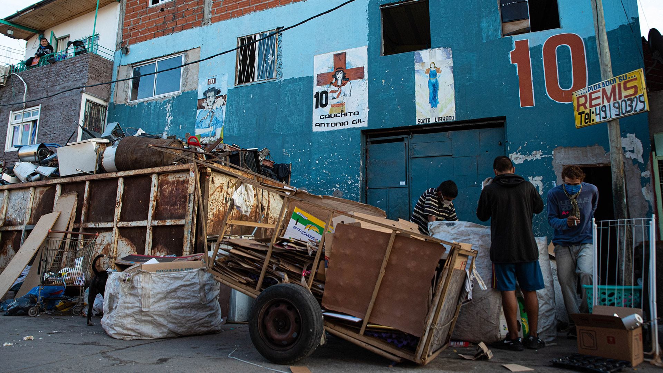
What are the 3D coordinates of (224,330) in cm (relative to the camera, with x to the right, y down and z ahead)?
(-132, 177, 517)

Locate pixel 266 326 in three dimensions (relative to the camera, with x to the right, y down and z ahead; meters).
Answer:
(-0.53, 1.12, 3.37)

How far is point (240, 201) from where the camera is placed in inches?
163

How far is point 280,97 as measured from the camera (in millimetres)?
9508

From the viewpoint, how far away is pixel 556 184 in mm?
7074

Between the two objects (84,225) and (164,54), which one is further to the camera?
(164,54)

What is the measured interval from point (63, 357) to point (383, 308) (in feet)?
8.96

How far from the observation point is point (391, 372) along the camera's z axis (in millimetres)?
3096

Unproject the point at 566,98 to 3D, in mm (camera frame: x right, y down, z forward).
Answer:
(4041, -1509, 7203)

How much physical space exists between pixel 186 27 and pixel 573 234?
10437mm

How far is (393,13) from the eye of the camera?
30.2 feet

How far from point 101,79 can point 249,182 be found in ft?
33.0

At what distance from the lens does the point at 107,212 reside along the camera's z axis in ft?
22.8

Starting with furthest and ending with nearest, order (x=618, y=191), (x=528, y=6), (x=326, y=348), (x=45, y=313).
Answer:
(x=528, y=6)
(x=45, y=313)
(x=618, y=191)
(x=326, y=348)

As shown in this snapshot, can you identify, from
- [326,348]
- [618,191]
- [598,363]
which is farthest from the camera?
[618,191]

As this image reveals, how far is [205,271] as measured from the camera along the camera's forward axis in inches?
188

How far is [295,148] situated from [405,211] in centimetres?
278

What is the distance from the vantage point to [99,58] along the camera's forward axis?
1177 centimetres

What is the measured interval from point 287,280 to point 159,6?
11086mm

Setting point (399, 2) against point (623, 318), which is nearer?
point (623, 318)

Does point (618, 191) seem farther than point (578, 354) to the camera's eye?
Yes

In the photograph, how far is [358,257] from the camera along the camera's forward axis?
3.37 metres

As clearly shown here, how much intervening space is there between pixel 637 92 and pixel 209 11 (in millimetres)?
9676
